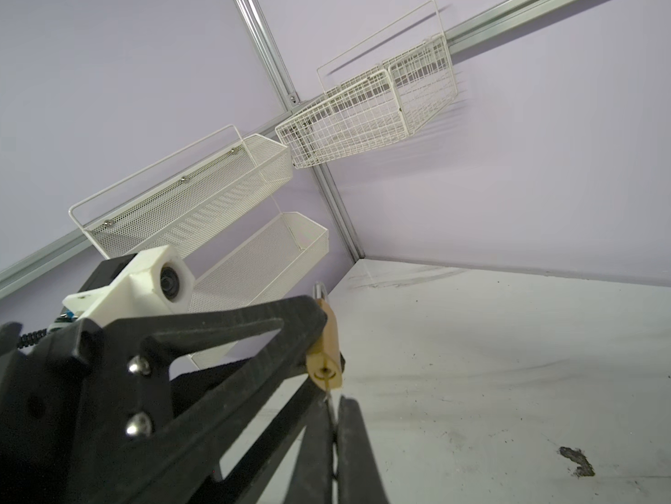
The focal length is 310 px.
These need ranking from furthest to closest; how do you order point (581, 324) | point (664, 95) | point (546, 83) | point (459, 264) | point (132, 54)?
point (459, 264) → point (132, 54) → point (581, 324) → point (546, 83) → point (664, 95)

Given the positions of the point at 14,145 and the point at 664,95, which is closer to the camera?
the point at 664,95

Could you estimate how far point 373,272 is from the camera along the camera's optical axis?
30.50 inches

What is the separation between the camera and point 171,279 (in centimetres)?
17.3

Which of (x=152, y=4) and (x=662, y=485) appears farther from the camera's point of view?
(x=152, y=4)

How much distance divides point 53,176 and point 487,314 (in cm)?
71.5

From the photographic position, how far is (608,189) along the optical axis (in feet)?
1.416

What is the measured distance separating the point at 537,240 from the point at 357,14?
18.75 inches

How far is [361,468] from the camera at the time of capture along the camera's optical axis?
0.068 meters

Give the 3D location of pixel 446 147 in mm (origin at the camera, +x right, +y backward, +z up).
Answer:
(199, -551, 177)

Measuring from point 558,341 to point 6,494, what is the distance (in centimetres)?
53.5

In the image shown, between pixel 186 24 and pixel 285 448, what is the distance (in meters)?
0.706

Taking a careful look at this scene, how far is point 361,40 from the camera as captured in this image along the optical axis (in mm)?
529

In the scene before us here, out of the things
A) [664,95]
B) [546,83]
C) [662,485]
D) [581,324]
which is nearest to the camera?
[662,485]

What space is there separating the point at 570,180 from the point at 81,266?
2.500ft

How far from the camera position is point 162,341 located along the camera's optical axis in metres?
0.109

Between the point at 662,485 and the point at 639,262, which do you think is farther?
the point at 639,262

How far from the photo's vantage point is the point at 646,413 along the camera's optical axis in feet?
1.105

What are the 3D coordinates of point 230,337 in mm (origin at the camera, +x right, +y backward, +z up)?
(-39, -113, -29)

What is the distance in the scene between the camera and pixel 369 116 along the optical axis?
588 mm

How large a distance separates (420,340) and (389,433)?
160mm

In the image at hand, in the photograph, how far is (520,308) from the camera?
1.658ft

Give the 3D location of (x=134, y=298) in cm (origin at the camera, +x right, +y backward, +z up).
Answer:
(-10.1, -15.4, -2.2)
